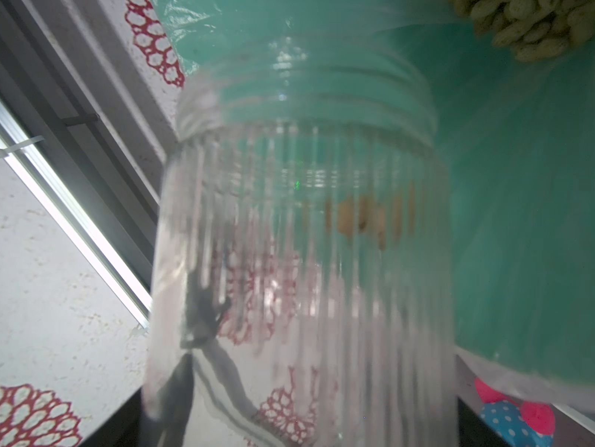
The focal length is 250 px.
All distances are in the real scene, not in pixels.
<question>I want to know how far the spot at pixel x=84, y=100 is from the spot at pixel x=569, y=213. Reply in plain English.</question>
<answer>Straight-line distance, the spot at pixel x=84, y=100 to the spot at pixel x=569, y=213: 36.5 centimetres.</answer>
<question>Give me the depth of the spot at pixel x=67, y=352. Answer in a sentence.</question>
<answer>Measured from the camera, the spot at pixel x=67, y=352 is 32.1 centimetres away.</answer>
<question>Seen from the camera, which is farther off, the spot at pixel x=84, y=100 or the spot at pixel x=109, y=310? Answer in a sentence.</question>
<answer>Looking at the spot at pixel x=84, y=100 and the spot at pixel x=109, y=310, the one further back is the spot at pixel x=109, y=310.</answer>
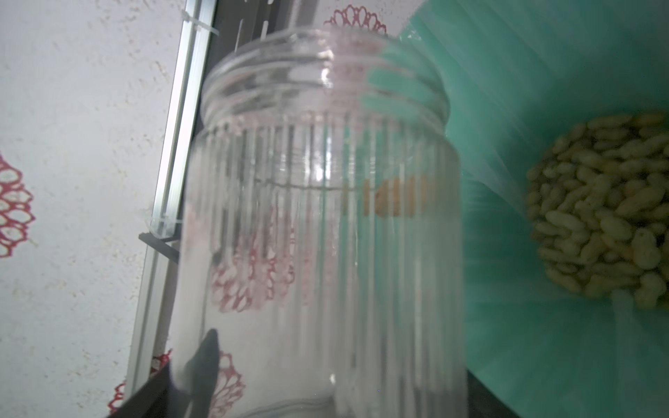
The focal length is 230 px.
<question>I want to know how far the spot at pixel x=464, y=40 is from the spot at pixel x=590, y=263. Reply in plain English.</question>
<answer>Straight-line distance, the spot at pixel x=464, y=40 to the spot at pixel x=590, y=263: 21.8 centimetres.</answer>
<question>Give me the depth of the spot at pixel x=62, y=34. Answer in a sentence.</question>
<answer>Measured from the camera, the spot at pixel x=62, y=34 is 25.4 centimetres away.</answer>
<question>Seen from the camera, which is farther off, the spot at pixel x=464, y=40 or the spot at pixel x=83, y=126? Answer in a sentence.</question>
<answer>Looking at the spot at pixel x=464, y=40 and the spot at pixel x=83, y=126, the one further back is the spot at pixel x=83, y=126.</answer>
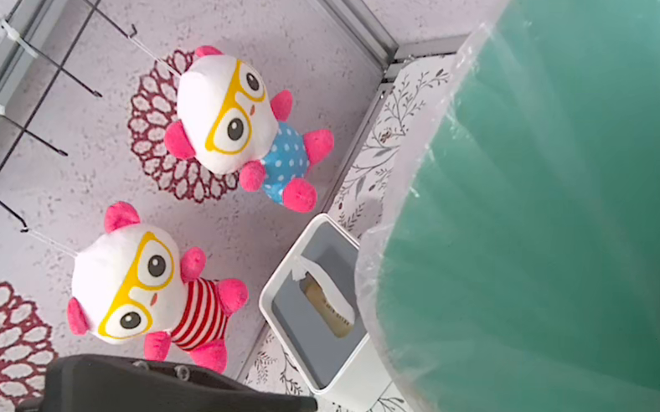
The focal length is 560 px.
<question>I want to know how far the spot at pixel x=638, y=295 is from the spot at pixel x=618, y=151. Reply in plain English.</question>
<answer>Straight-line distance, the spot at pixel x=638, y=295 to the spot at pixel x=618, y=151: 7.1 centimetres.</answer>
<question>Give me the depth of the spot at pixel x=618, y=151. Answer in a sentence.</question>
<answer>Measured from the camera, the spot at pixel x=618, y=151 is 25.6 centimetres away.</answer>
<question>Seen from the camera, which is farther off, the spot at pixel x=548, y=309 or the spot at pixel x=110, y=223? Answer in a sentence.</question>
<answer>Looking at the spot at pixel x=548, y=309 and the spot at pixel x=110, y=223, the one further back is the spot at pixel x=110, y=223.</answer>
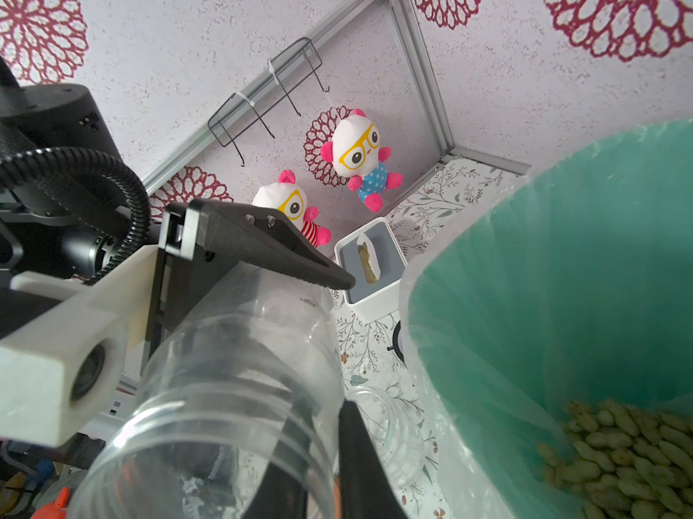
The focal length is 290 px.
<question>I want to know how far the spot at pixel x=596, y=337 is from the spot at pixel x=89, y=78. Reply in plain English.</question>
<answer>Straight-line distance, the spot at pixel x=596, y=337 to the spot at pixel x=89, y=78: 76.5 centimetres.</answer>
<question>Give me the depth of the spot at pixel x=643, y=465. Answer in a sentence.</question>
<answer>Measured from the camera, the spot at pixel x=643, y=465 is 24.8 centimetres away.</answer>
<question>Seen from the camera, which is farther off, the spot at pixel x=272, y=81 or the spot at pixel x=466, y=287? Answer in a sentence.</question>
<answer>Looking at the spot at pixel x=272, y=81 and the spot at pixel x=466, y=287, the one further back is the spot at pixel x=272, y=81.</answer>
